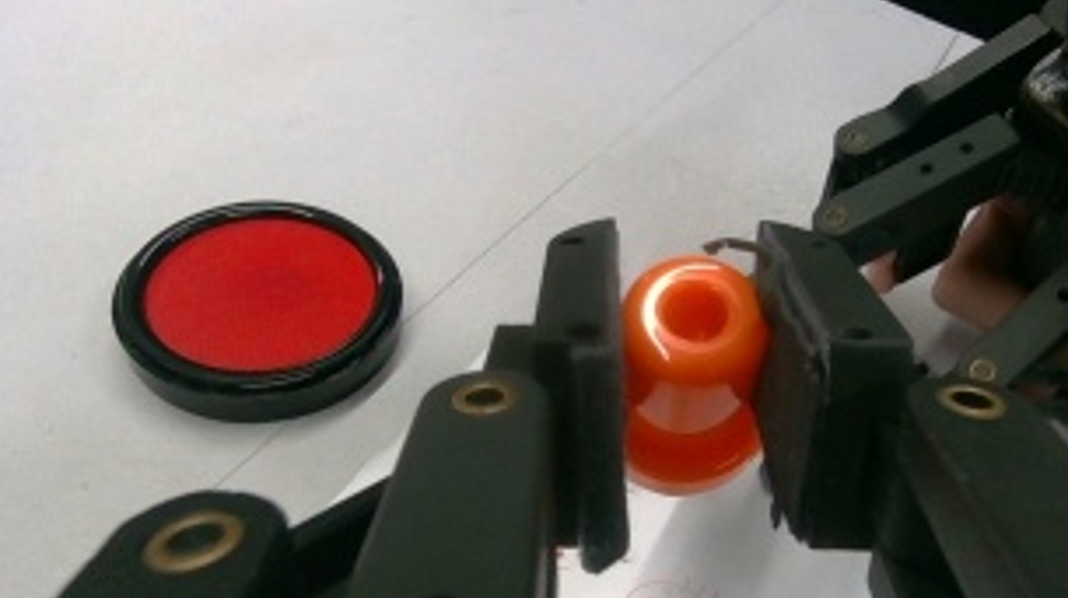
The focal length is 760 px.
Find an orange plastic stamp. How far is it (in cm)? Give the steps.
Location: (691, 316)
Edge pixels: (695, 257), (695, 491)
Size in the image = 491 - 257 = 234 px
True size: about 3.6 cm
Distance from the camera = focal length * true size / size in the image = 760 * 3.6 / 234 = 11.7 cm
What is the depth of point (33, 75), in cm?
24.6
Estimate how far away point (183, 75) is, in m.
0.263
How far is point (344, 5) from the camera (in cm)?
31.5
